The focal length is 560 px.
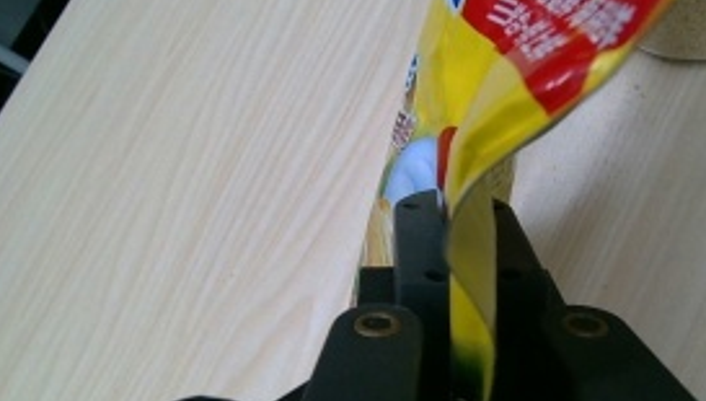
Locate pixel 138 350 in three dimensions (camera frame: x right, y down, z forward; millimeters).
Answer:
(-103, 73, 279)

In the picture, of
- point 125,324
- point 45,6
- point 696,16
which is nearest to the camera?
point 696,16

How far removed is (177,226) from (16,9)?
1.55m

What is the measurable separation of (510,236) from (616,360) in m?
0.03

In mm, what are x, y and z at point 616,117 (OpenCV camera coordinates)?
(93, -29, 191)

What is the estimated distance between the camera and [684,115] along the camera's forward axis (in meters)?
0.18

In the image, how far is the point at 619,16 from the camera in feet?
0.19

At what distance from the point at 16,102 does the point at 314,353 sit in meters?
0.37

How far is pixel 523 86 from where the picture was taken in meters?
0.07

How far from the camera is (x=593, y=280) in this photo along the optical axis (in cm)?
17.4

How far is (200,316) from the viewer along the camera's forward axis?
0.868 feet

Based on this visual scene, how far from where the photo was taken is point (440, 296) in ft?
0.26

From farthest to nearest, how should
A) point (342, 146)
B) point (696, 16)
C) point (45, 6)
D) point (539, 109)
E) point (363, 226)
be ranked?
1. point (45, 6)
2. point (342, 146)
3. point (363, 226)
4. point (696, 16)
5. point (539, 109)

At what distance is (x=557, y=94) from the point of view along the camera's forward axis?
0.06 meters

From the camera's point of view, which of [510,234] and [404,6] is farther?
[404,6]

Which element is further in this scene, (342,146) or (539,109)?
(342,146)

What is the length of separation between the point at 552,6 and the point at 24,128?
1.481 feet

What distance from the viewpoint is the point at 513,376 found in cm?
7.8

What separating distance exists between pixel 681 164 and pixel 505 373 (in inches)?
5.20

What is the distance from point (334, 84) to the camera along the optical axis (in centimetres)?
27.5

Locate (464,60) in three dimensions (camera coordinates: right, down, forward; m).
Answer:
(0.018, -0.022, 0.089)

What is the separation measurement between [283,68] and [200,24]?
0.300 ft
